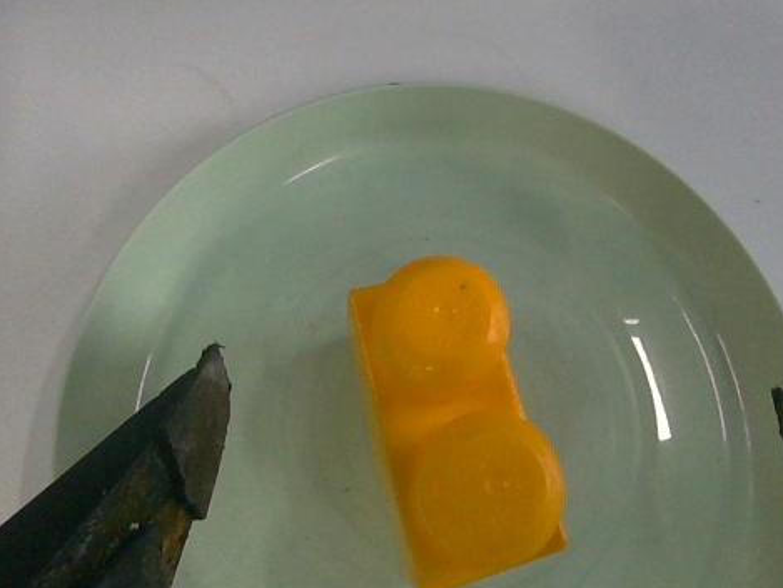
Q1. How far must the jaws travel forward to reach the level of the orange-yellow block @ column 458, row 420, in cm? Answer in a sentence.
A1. Depth-wise, along the approach, the orange-yellow block @ column 458, row 420 lies in front of the fingers by 1.7cm.

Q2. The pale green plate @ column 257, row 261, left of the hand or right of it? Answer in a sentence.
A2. The lateral correction needed for the pale green plate @ column 257, row 261 is to the left.

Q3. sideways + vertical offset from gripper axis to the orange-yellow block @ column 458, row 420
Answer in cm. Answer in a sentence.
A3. The alignment correction needed for the orange-yellow block @ column 458, row 420 in the tool frame is 0.5cm left and 2.2cm down.

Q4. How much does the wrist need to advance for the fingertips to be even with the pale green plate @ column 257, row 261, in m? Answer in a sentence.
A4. Looking down the gripper's axis, the fingertips are behind the pale green plate @ column 257, row 261 by 0.081m.

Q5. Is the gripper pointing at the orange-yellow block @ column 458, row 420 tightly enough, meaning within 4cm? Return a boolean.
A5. True

